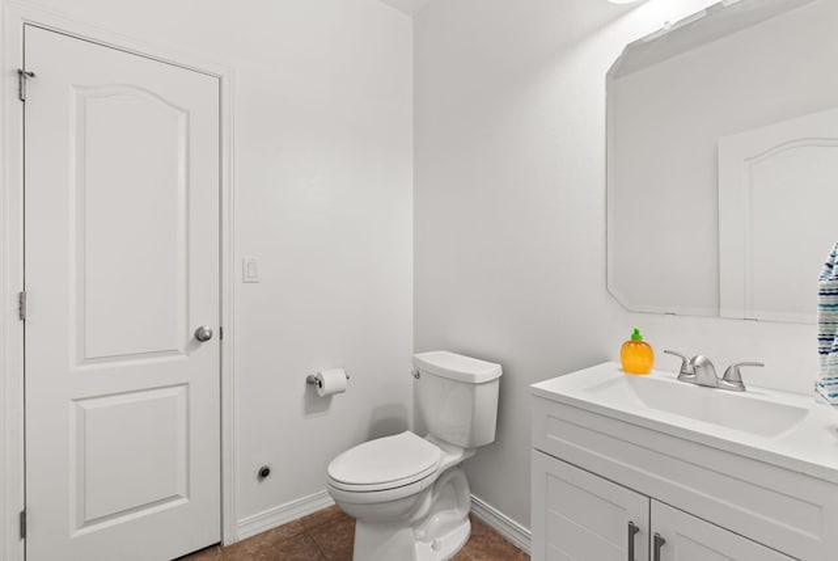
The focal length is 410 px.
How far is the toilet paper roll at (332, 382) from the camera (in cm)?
194.3
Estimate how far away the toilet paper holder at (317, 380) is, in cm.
197.1
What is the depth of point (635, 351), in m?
1.288
